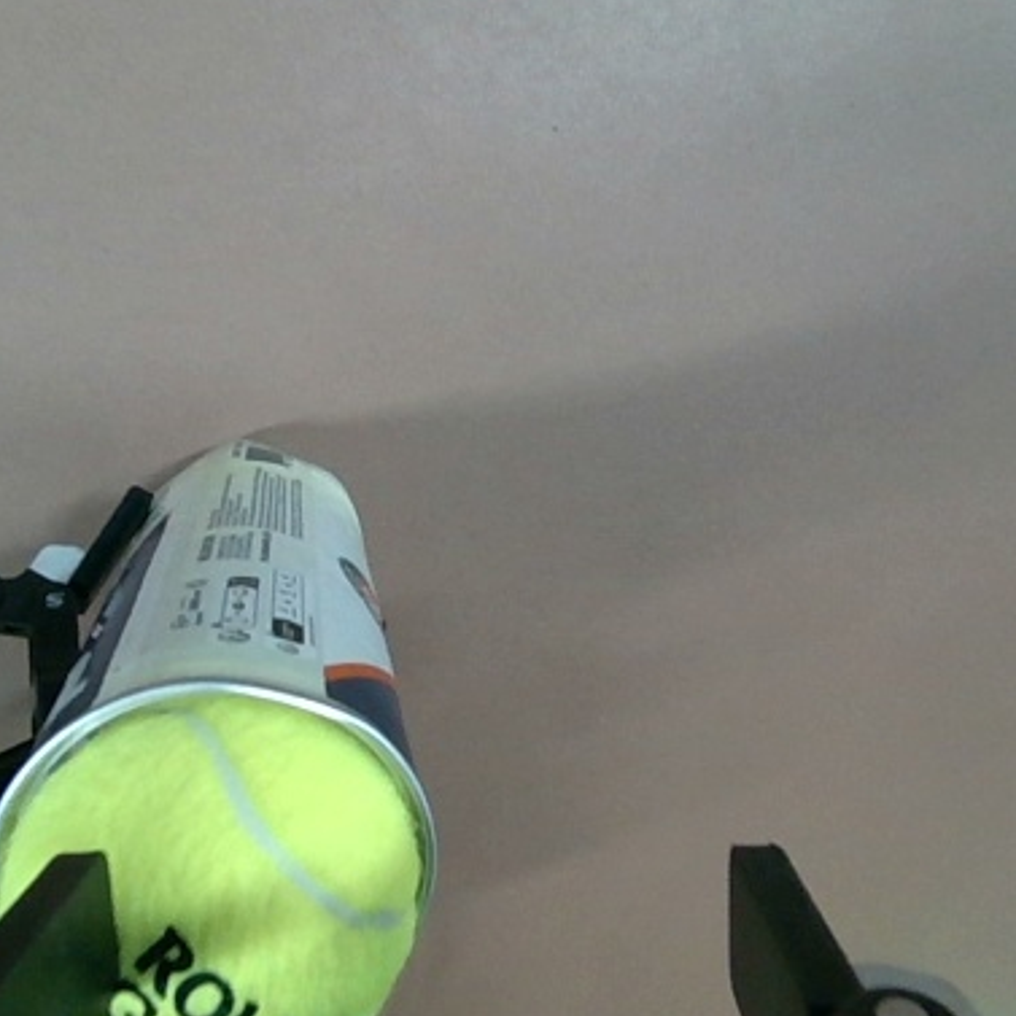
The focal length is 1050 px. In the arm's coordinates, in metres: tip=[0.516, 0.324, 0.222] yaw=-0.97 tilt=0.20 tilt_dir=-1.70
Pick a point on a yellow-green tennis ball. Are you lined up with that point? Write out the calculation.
Yellow-green tennis ball: at (257, 834)
Going straight down, the gripper lands at: (419, 827)
Offset right in the image ≈ -0.025 m
Offset up in the image ≈ 0.009 m
Image right, in the arm's axes = (cos(yaw), sin(yaw)) = (cos(-0.97), sin(-0.97)) = (0.565, -0.825)
Image up, in the arm's axes = (-sin(yaw), cos(yaw)) = (0.825, 0.565)
Move = offset right · image right + offset up · image up = -0.025 · (0.565, -0.825) + 0.009 · (0.825, 0.565) = (-0.007, 0.026) m
Goal = tip + move = (0.516, 0.324) + (-0.007, 0.026) = (0.509, 0.350) m
Length of the move = √((-0.007)² + 0.026²) = 0.027 m
Lined up (within 0.02 m)? 0.027 ≥ 0.02, so no
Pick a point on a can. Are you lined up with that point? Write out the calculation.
Can: at (238, 596)
Going straight down, the gripper lands at: (419, 827)
Offset right in the image ≈ -0.030 m
Offset up in the image ≈ 0.029 m
Image right, in the arm's axes = (cos(yaw), sin(yaw)) = (cos(-0.97), sin(-0.97)) = (0.565, -0.825)
Image up, in the arm's axes = (-sin(yaw), cos(yaw)) = (0.825, 0.565)
Move = offset right · image right + offset up · image up = -0.030 · (0.565, -0.825) + 0.029 · (0.825, 0.565) = (0.007, 0.041) m
Goal = tip + move = (0.516, 0.324) + (0.007, 0.041) = (0.523, 0.365) m
Length of the move = √(0.007² + 0.041²) = 0.042 m
Lined up (within 0.02 m)? 0.042 ≥ 0.02, so no
